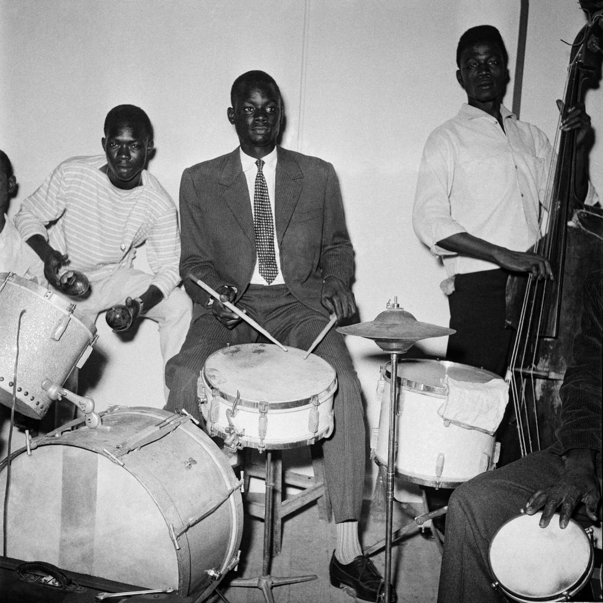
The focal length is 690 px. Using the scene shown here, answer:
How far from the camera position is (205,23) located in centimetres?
383

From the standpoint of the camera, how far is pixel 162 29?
3836 millimetres

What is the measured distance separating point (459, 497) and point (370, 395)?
1.68 m

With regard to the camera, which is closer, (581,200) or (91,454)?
(91,454)

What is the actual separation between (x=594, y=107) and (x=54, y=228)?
3134 millimetres

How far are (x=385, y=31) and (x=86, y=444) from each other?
2.75 meters

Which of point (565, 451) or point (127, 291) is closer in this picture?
point (565, 451)

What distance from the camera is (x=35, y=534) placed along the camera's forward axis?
2445mm

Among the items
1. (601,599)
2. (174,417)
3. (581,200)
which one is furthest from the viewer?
(581,200)

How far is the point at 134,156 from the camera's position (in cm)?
378

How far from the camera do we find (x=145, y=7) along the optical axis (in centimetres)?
383

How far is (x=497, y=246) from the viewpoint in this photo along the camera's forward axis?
10.9 ft

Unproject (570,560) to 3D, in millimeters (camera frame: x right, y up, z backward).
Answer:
(833, -803, -2123)

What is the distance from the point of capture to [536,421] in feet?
9.94

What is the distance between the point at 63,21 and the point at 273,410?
2.66 m

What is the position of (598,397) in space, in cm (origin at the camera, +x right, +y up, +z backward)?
(104, -34, -240)

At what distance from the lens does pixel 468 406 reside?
2.65m

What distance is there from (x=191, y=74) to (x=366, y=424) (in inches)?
88.3

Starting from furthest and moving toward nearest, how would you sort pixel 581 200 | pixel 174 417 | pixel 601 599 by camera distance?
1. pixel 581 200
2. pixel 174 417
3. pixel 601 599

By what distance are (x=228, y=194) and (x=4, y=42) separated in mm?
1647

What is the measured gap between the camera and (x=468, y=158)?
3.60 m

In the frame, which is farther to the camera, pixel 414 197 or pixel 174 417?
pixel 414 197

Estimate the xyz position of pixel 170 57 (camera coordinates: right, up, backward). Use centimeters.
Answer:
(-74, 137, -384)
